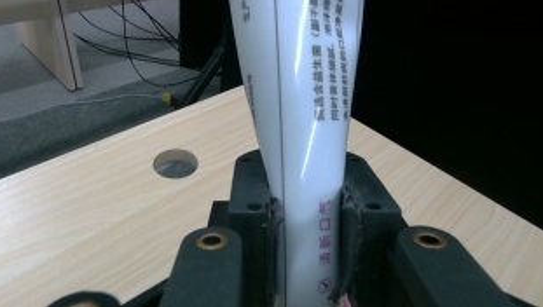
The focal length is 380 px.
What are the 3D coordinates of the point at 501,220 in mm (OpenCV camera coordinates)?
(255, 75, 421)

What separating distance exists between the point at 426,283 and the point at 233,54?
141.5cm

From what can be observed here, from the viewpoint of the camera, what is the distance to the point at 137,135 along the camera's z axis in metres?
0.449

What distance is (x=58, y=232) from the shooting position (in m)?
0.329

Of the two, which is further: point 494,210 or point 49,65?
point 49,65

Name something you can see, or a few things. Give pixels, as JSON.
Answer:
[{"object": "tube", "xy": [308, 119]}]

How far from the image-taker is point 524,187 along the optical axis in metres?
0.790

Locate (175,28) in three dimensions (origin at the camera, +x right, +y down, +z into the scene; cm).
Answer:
(-51.0, -66.3, 199.1)

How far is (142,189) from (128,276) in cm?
10.0

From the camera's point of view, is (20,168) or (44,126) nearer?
(20,168)

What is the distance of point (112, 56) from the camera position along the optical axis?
1.820 metres

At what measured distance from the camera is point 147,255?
0.325 metres

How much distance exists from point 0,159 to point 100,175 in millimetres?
1109

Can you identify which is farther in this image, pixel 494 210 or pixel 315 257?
pixel 494 210

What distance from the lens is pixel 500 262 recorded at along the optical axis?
375mm

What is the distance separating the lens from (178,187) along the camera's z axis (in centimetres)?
39.2

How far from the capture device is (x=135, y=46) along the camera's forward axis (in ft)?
6.226

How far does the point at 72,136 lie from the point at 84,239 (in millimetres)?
1192
